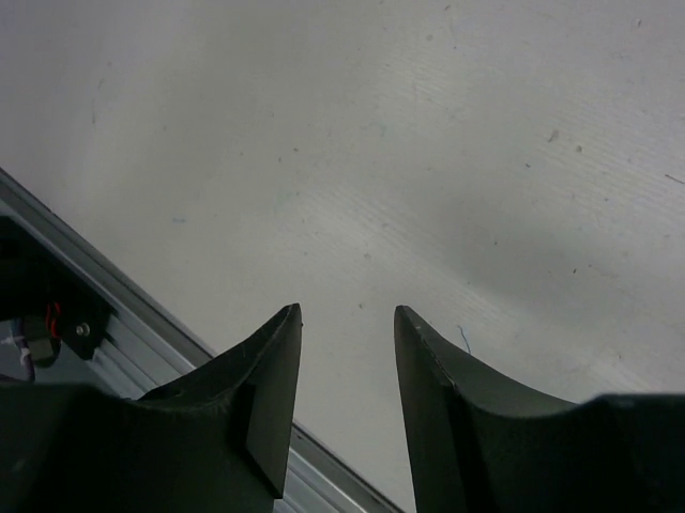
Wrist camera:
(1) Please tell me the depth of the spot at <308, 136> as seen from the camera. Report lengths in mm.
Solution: roughly 301 mm
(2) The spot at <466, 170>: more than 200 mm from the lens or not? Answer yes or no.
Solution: yes
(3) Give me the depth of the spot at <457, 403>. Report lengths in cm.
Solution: roughly 6.8 cm
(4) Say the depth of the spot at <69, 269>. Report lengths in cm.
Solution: roughly 42.9 cm
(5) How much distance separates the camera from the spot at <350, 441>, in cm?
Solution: roughly 31.7 cm
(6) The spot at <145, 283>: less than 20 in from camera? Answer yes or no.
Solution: yes
